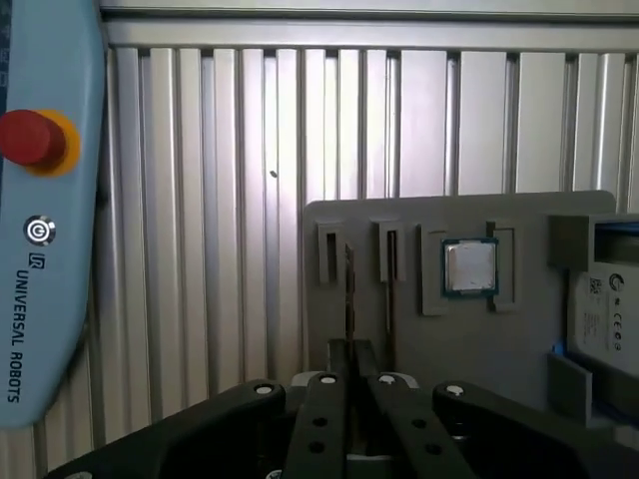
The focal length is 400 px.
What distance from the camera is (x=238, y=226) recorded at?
0.26 metres

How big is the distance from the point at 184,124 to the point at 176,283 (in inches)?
4.09

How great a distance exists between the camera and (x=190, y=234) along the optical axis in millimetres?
258

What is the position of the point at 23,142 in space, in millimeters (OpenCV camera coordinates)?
(-153, -52, 201)

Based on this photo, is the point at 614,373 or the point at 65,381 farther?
the point at 65,381

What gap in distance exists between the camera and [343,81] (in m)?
0.25

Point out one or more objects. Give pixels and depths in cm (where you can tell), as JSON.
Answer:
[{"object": "square silver processor chip", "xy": [469, 267], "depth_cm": 24.5}, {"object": "ram", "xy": [349, 289]}, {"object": "labelled hard drive", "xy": [604, 310], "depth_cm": 22.4}, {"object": "tray", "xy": [399, 330], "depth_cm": 25.7}, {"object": "light-blue teach pendant", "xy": [45, 200], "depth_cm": 22.1}]

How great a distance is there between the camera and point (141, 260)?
0.26 metres

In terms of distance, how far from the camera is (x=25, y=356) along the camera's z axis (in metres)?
0.23

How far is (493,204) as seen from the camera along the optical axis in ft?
0.84

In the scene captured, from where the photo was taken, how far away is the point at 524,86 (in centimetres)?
25.6

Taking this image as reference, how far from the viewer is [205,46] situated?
24.9 cm

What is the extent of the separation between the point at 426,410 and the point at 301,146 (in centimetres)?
19.3

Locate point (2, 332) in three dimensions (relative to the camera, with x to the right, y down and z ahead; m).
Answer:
(-0.184, 0.051, 0.226)

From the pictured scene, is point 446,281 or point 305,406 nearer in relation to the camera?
point 305,406

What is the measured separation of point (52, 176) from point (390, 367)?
0.23 metres

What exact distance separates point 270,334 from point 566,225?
7.87 inches
